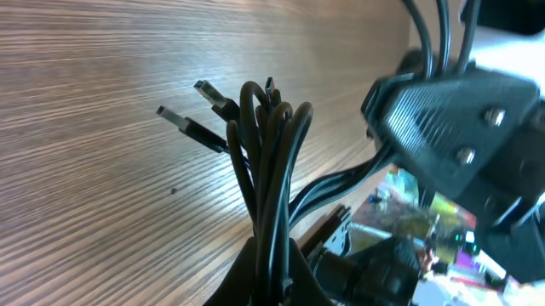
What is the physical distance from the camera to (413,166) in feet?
0.411

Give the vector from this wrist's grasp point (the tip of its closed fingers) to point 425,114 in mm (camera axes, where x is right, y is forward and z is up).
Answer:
(63, 16, 50)

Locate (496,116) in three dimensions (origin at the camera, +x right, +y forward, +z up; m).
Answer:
(0.102, 0.124, 0.017)

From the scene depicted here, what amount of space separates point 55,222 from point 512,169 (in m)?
0.269

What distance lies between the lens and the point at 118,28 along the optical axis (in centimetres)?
18.7

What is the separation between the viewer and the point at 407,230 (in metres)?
2.252

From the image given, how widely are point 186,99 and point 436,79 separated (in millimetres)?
191

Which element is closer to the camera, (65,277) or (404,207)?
(65,277)

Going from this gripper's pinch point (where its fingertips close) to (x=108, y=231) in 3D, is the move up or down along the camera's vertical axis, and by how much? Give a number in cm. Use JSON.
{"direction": "down", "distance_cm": 2.5}

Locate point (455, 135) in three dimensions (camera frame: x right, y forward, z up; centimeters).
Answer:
(8.2, 12.3, 0.8)

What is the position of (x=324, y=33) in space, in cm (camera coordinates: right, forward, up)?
(7.2, 39.2, 17.2)

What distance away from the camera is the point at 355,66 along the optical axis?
492mm

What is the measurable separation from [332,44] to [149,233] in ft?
1.164

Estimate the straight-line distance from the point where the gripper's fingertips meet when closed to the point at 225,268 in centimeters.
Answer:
24.6

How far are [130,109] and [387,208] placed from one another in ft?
8.604

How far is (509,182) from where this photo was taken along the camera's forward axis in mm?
140

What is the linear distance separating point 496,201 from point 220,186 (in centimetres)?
22.4

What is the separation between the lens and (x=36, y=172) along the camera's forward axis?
16.5 centimetres

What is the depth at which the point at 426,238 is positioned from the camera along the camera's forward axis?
80.70 inches

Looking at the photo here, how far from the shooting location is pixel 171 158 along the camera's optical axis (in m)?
0.236

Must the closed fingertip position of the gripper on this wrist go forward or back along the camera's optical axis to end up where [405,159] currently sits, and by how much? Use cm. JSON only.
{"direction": "forward", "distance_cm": 2.7}

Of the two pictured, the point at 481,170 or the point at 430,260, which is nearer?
the point at 481,170

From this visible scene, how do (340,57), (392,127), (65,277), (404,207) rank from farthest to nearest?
(404,207), (340,57), (65,277), (392,127)

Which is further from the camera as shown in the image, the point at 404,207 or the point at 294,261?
the point at 404,207

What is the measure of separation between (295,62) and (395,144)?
263mm

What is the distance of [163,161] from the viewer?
0.758ft

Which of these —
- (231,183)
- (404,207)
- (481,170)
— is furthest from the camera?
(404,207)
